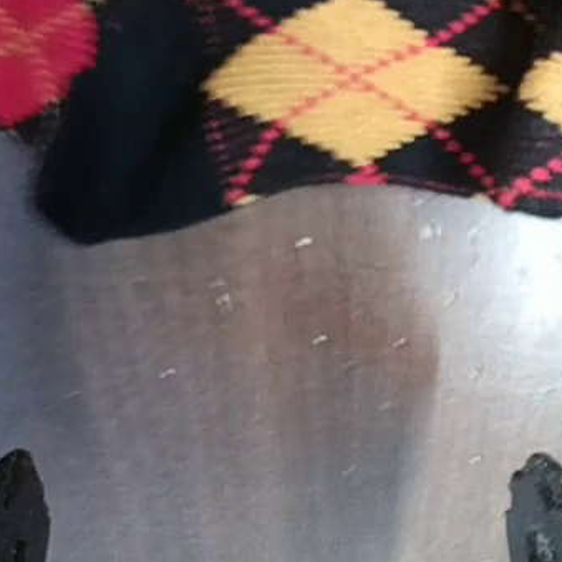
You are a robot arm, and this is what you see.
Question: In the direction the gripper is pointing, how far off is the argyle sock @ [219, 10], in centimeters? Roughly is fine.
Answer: 5 centimeters

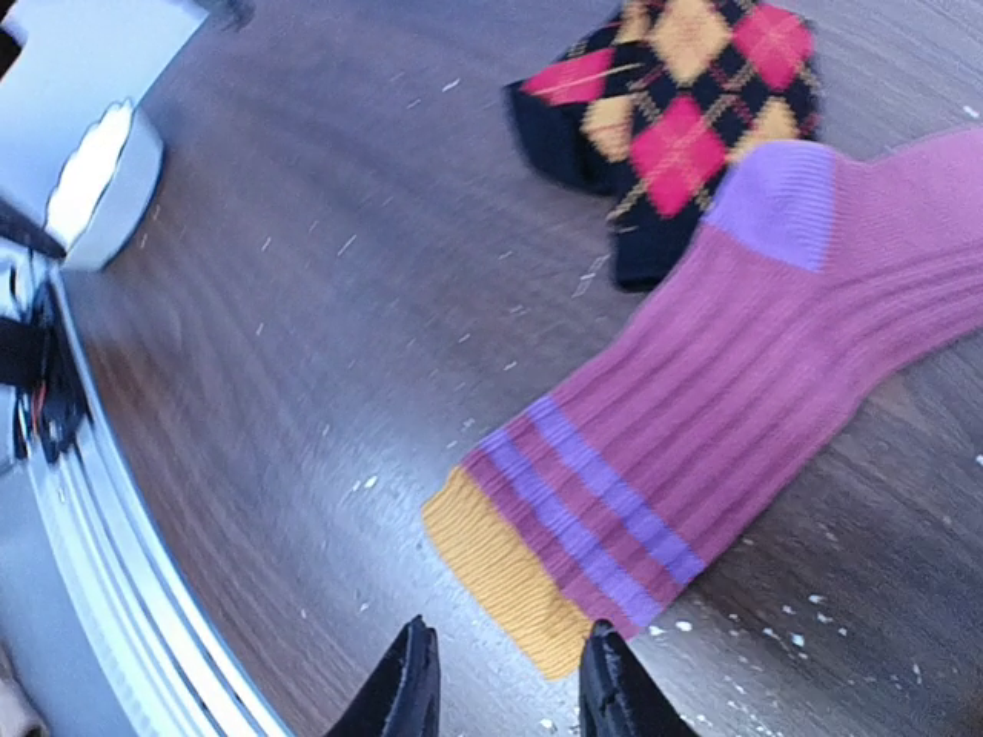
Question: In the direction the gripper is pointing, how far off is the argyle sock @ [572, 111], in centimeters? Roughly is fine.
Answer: 16 centimeters

